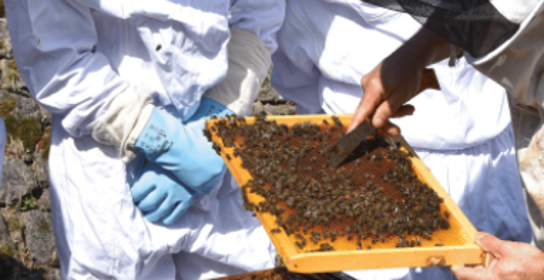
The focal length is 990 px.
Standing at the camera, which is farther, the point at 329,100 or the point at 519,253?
the point at 329,100

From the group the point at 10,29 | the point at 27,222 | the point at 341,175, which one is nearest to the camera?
the point at 341,175

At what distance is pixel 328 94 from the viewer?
4.34 metres

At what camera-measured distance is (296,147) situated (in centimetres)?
310

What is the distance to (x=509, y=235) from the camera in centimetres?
441

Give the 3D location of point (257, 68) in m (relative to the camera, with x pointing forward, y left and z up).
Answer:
(4.07, 0.06, 0.29)

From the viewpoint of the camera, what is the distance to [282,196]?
277cm

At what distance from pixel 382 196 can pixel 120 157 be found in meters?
1.31

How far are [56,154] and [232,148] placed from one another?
1.13 metres

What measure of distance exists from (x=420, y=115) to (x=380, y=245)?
63.6 inches

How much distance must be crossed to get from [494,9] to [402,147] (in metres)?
1.06

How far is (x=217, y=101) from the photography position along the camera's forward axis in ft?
13.1

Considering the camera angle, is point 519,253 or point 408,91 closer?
point 519,253

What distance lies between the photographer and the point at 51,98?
3.62m

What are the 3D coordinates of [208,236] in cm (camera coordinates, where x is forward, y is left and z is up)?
(400, 25, -39)

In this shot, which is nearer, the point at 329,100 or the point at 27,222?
the point at 329,100

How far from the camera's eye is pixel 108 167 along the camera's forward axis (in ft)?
12.5

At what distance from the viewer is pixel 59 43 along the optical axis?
3564 millimetres

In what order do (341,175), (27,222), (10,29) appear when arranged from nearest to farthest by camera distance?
(341,175) → (10,29) → (27,222)

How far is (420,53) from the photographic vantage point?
3011 millimetres

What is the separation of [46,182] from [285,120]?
2973 millimetres

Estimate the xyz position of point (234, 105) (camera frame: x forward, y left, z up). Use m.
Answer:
(4.05, 0.15, 0.14)

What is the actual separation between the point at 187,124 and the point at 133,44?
37 centimetres
